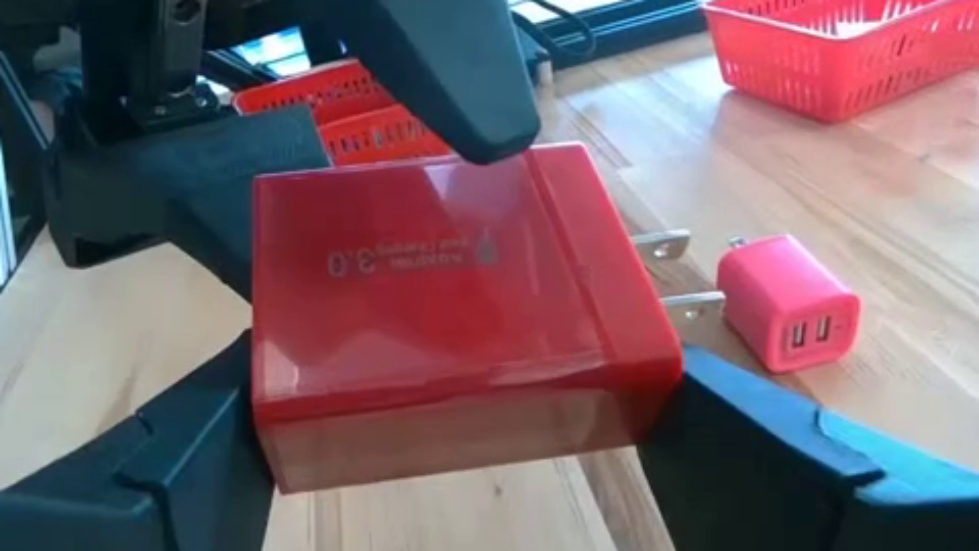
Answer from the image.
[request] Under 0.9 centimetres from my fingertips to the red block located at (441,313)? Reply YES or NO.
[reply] NO
